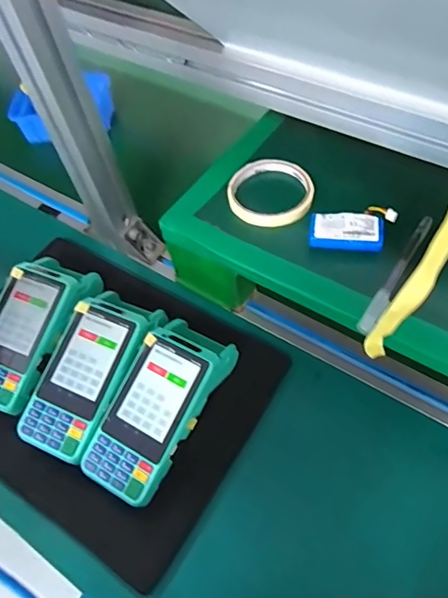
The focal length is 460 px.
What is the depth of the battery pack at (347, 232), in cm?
43.7
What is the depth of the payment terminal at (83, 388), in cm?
45.8
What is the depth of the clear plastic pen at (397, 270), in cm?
41.5
